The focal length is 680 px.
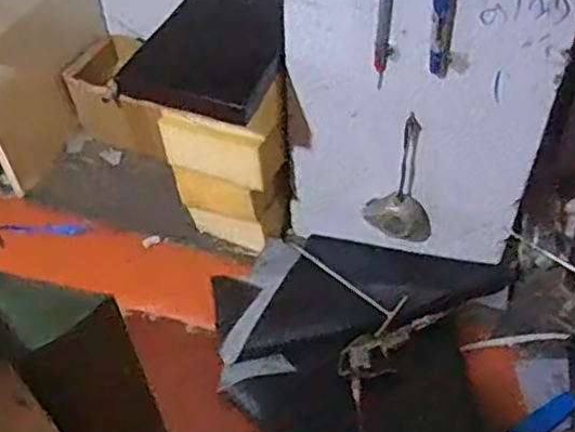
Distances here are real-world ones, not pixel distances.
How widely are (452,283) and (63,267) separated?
0.57 metres

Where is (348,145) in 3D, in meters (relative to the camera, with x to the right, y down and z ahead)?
(0.080, -0.092, 0.874)

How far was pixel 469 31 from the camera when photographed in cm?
69.1

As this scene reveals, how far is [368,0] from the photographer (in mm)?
708

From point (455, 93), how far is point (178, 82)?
1.490 ft

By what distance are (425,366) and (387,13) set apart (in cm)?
45.8

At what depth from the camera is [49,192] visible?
3.685ft

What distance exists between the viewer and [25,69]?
1.07m

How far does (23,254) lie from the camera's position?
1049 millimetres

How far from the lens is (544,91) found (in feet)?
2.35

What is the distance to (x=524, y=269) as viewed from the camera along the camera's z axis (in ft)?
3.17

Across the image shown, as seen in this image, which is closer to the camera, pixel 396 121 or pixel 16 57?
pixel 396 121

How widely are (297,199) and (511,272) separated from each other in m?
0.33

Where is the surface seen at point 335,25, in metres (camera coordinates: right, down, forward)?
(0.055, -0.215, 0.749)

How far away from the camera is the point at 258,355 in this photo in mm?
913

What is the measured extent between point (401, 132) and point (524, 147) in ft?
0.49

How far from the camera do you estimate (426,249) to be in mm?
979

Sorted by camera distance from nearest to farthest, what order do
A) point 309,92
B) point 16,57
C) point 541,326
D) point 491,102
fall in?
point 491,102, point 309,92, point 541,326, point 16,57

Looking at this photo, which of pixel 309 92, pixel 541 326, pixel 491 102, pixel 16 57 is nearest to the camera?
pixel 491 102

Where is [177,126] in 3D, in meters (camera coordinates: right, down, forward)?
(-0.140, -0.117, 0.883)

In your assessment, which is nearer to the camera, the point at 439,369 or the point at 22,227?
the point at 439,369

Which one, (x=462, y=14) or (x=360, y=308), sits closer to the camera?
(x=462, y=14)

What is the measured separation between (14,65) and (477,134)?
2.264 feet
